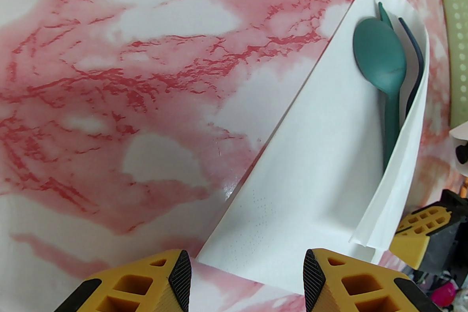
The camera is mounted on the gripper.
By how much, and which way, is the teal spoon at pixel (380, 55) off to the side of the gripper, in cm? Just the number. Positive means right.
Answer: 8.4
In the gripper frame, how far must I translate up or down so I'm aligned with the teal spoon at pixel (380, 55), in cm? Just the number. Use signs: + is up.
Answer: 6.0
How far is the teal spoon at pixel (380, 55) beyond where the jaws currently end, along the gripper axis, in cm? Just the number.
Answer: 7.3
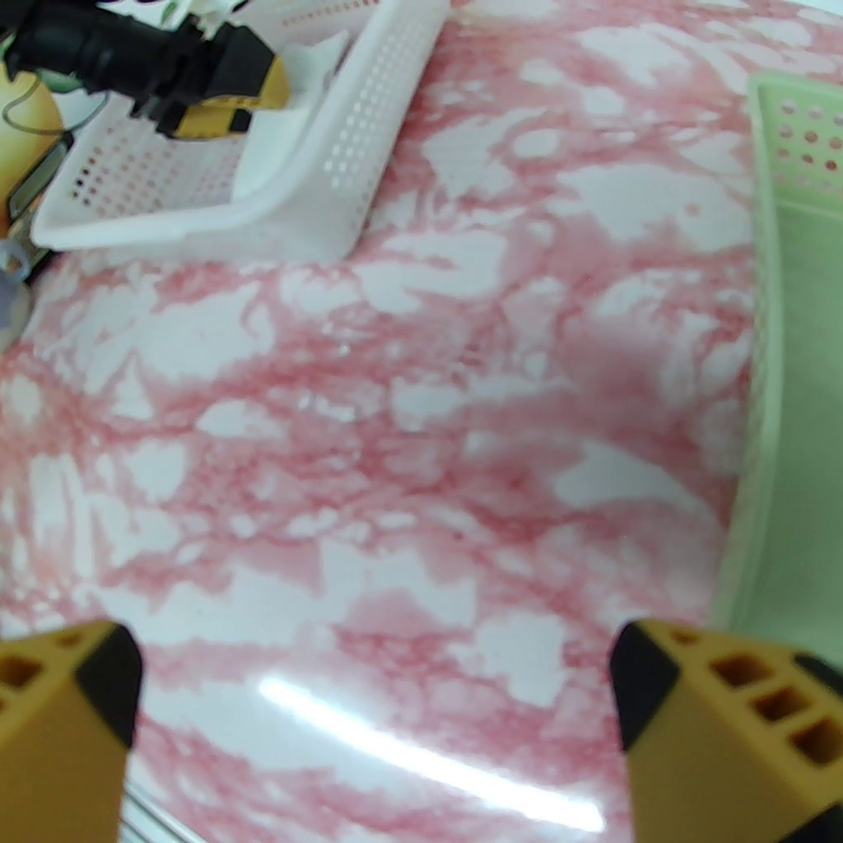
By how much, and which way, is the white basket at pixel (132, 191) off to the side of the gripper, in cm? Just the number. Count right as positive.
Answer: -19.3
In the gripper frame, how far must I translate up or down so I'm aligned with the white basket, in cm? Just the number. Count up as positive.
Answer: 5.5
How far is the white basket beyond where the jaws currently end, along the gripper axis, in cm? Just the number.
Answer: 35.1
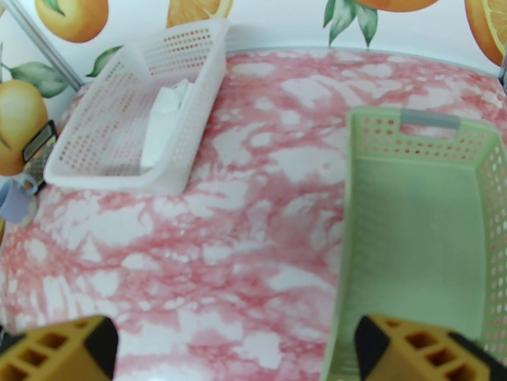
By how much, and which way, is the green basket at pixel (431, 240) off to the side of the gripper, in cm? Just the number. Count right as positive.
Answer: 22.2
How far is the green basket beyond where the jaws currently end, along the gripper axis, in cm? Just the number.
Answer: 15.0
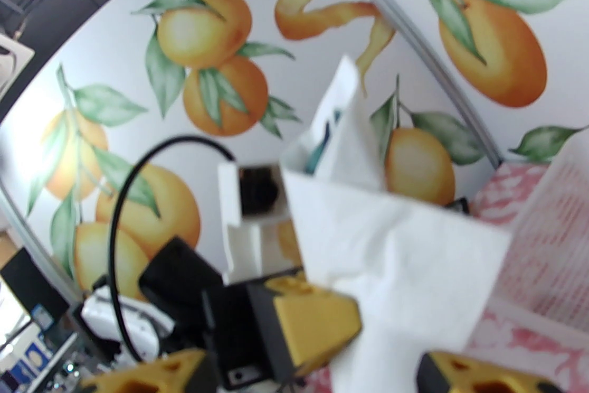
By how much, and which way, is the napkin at pixel (418, 266) off to the side of the gripper, in cm? Just the number. Use signs: + is right.
Answer: 3.5
How far is the napkin at pixel (418, 266) beyond where the jaws currently end, along the gripper axis, in cm? Just the number.
Answer: 4.2
